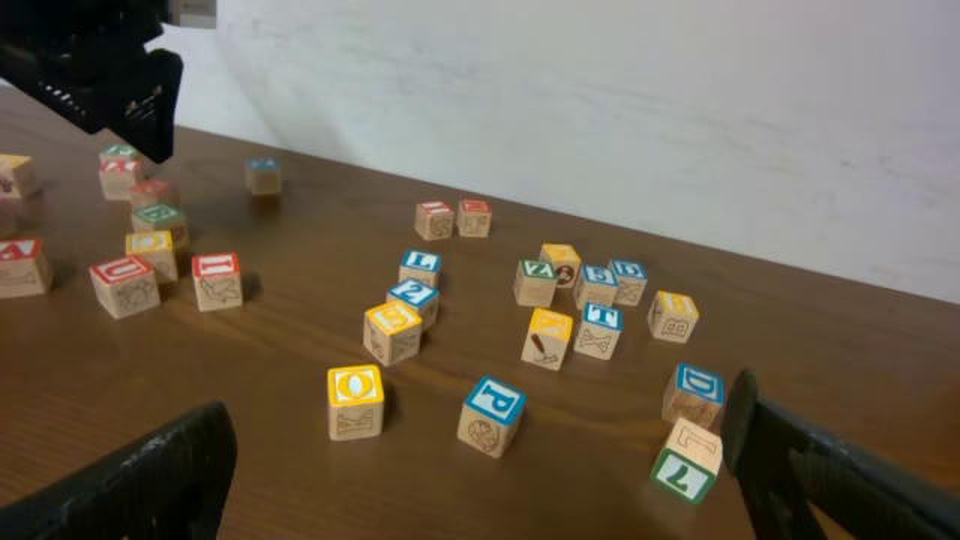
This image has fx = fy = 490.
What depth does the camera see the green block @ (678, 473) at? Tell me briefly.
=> 28.4 centimetres, roughly.
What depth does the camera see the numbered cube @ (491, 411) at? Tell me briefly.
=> 27.8 centimetres, roughly.
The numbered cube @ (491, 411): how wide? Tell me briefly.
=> Around 3.3 centimetres across.
